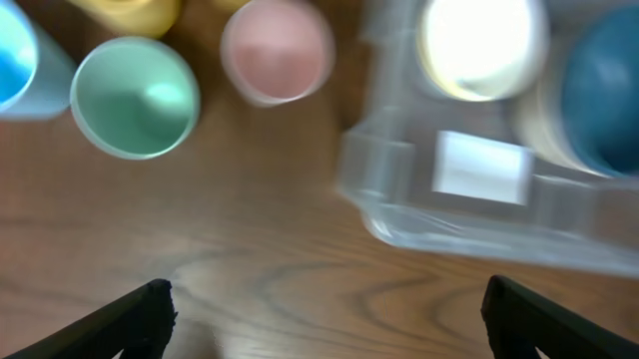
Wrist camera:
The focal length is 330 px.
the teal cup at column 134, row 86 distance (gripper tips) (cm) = 26
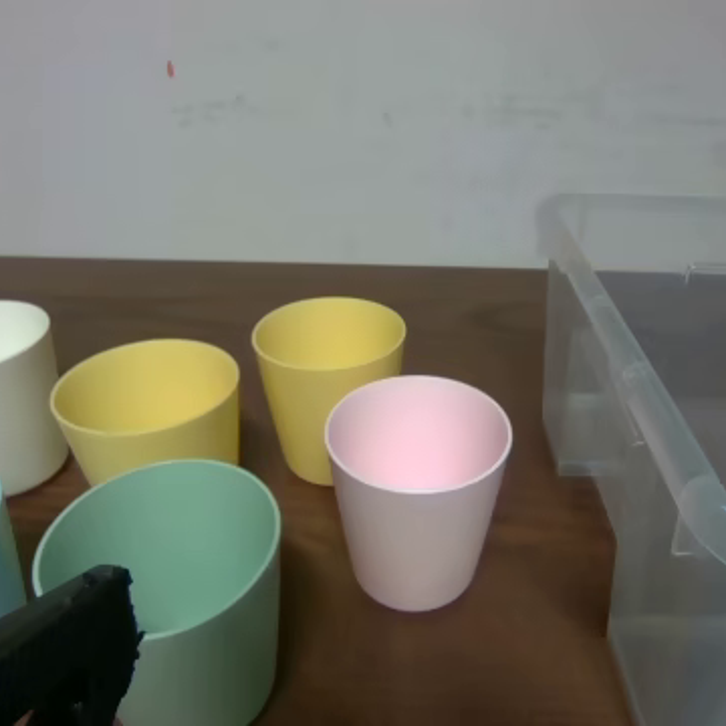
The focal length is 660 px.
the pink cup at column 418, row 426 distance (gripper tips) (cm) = 21
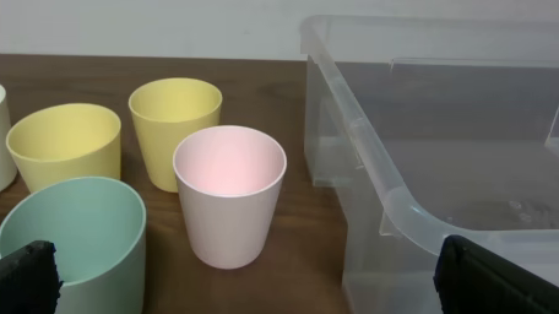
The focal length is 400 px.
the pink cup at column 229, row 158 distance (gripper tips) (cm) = 21
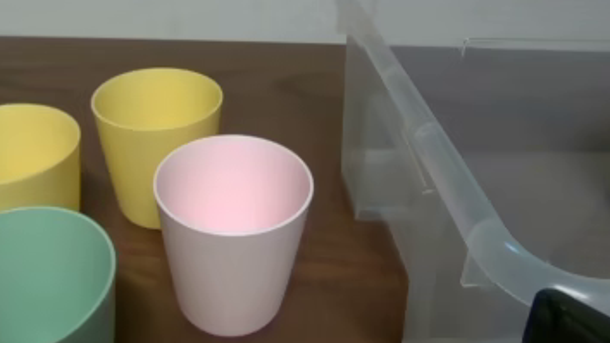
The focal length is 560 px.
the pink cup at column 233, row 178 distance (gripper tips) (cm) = 21
